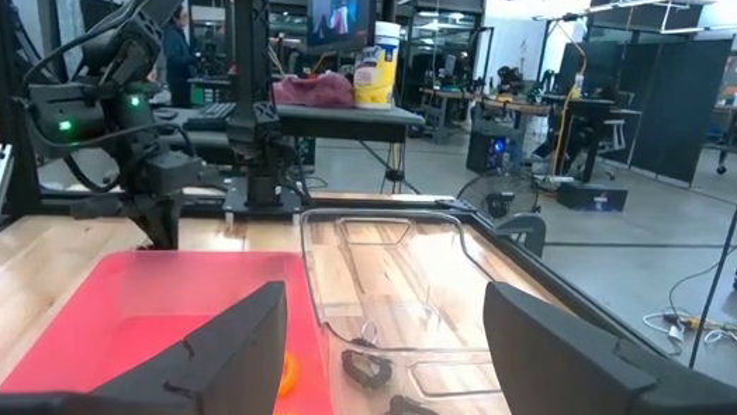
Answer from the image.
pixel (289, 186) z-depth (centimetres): 79.8
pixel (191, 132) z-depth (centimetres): 107.2
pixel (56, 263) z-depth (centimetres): 52.5
